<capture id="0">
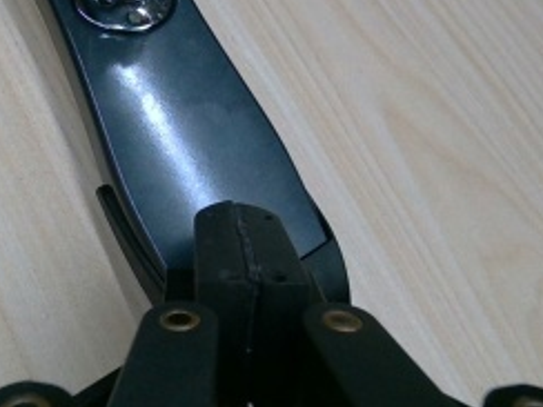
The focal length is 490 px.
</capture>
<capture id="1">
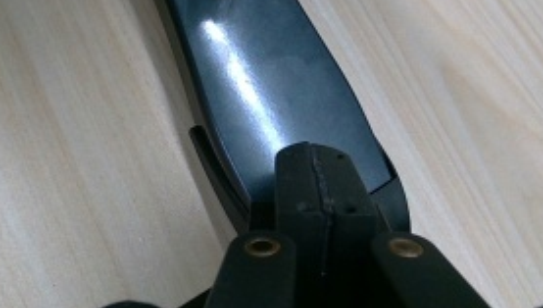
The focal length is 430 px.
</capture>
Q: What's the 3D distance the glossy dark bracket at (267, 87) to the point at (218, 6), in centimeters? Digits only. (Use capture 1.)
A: 2.9
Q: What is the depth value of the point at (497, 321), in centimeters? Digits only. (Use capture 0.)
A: 15.9
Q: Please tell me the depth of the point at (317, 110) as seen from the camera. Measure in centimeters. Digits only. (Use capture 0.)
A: 16.1
